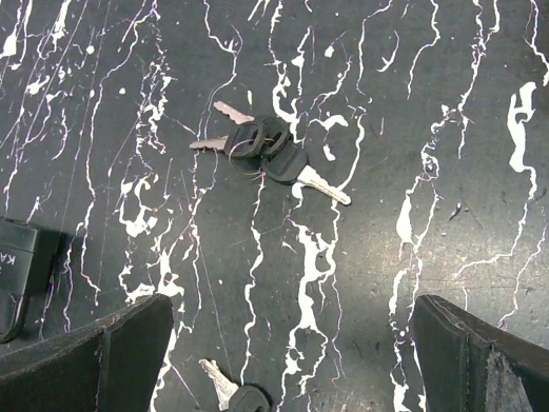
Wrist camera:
Prompt: To reach the black padlock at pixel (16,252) in this image, which way should the key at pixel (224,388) go vertically?
Response: up

Prompt: To put the black padlock where the key is, should it go right or left in the photo?
Response: right

Prompt: Will the fingertips go beyond the key if the gripper is pushed forward 0.03 m? Return a boolean.
Response: true

Prompt: If the gripper were moved 0.2 m forward, would its fingertips pass beyond the black padlock? Return a boolean.
Response: true

